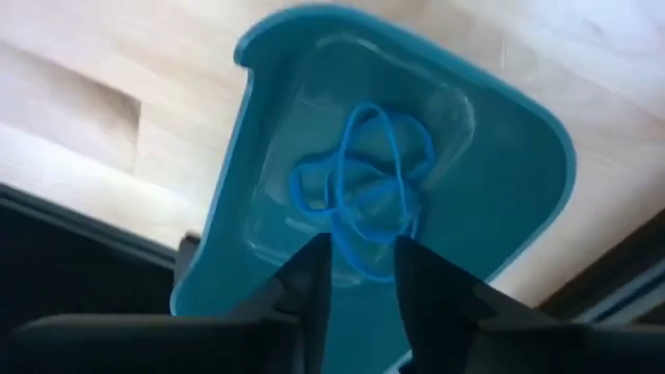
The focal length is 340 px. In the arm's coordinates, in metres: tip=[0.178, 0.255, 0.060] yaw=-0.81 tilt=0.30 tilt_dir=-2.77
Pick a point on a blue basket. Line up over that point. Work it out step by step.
Blue basket: pixel (328, 58)
Spot straight below the gripper: (372, 152)
Gap right in the image ≈ -0.020 m
Gap up in the image ≈ 0.040 m
Image right, in the arm's axes = (cos(yaw), sin(yaw)) = (cos(-0.81), sin(-0.81)) = (0.689, -0.724)
Image up, in the arm's axes = (-sin(yaw), cos(yaw)) = (0.724, 0.689)
Move = gap right · image right + gap up · image up = -0.020 · (0.689, -0.724) + 0.040 · (0.724, 0.689) = (0.015, 0.042) m
Goal = tip + move = (0.178, 0.255) + (0.015, 0.042) = (0.193, 0.297) m
Length of the move = √(0.015² + 0.042²) = 0.045 m
Lined up before moving (within 0.02 m)? 0.045 ≥ 0.02, so no
